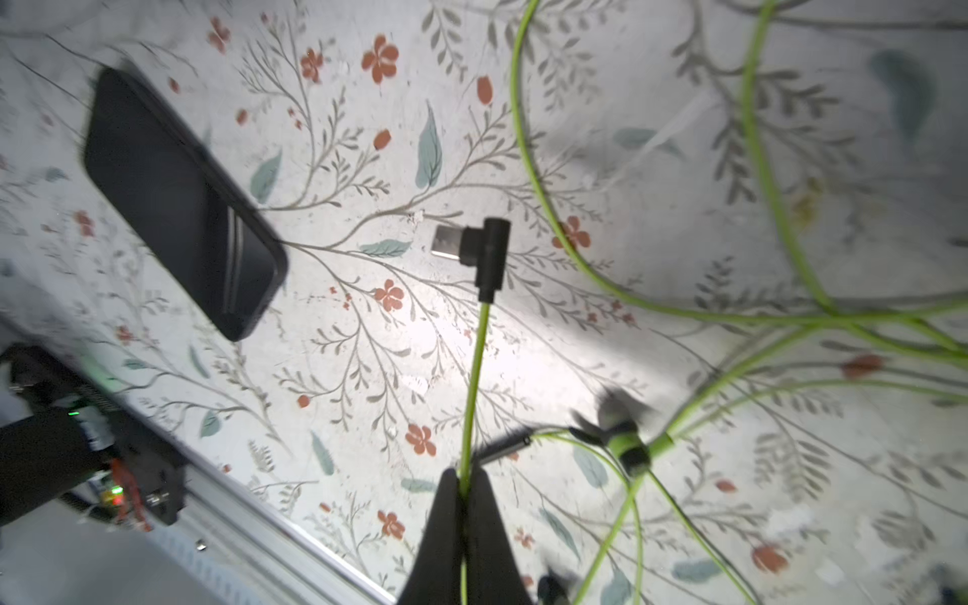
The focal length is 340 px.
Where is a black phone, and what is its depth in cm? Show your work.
Position in the image: (153, 169)
Edges: (94, 99), (267, 305)
Apparent size = sqrt((267 - 94)^2 + (305 - 99)^2) = 269 px
True size ≈ 14.9 cm
Distance from the camera = focal length * true size / apparent size = 340 * 14.9 / 269 = 18.8 cm
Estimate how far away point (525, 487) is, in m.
0.165
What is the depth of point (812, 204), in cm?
10.7
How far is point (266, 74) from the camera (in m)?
0.162
